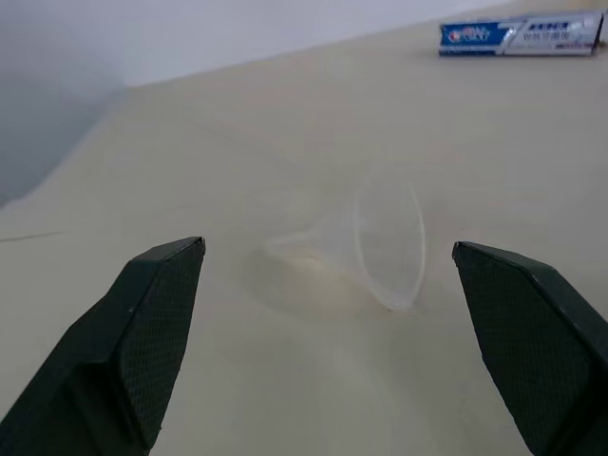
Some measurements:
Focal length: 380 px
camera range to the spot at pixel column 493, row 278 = 84 millimetres
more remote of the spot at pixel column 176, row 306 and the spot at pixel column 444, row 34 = The spot at pixel column 444, row 34
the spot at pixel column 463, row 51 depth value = 422 millimetres
